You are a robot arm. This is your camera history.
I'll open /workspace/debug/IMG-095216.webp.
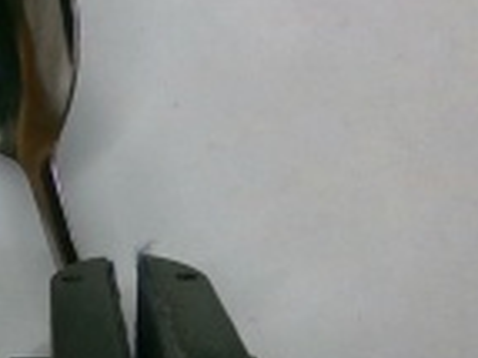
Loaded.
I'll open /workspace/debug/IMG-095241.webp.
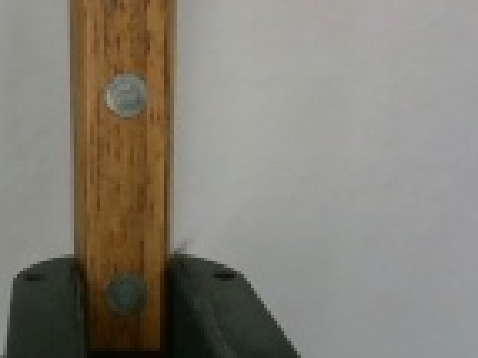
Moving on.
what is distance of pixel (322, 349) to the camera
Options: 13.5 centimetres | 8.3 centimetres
13.5 centimetres

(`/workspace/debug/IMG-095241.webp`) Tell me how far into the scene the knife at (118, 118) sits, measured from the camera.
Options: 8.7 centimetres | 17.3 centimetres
8.7 centimetres

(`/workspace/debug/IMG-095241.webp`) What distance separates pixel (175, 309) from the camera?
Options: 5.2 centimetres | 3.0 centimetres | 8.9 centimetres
8.9 centimetres

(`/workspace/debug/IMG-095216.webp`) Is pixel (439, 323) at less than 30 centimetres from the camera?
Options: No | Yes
Yes

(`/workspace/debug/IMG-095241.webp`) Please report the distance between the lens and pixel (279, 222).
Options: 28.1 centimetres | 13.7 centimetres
13.7 centimetres

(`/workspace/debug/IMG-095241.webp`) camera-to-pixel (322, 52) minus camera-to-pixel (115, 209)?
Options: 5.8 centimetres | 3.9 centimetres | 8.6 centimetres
5.8 centimetres

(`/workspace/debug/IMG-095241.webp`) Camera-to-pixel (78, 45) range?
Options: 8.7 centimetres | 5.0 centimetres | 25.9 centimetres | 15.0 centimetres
8.7 centimetres

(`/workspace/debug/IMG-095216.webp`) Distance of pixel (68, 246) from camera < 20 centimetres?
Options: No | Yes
Yes

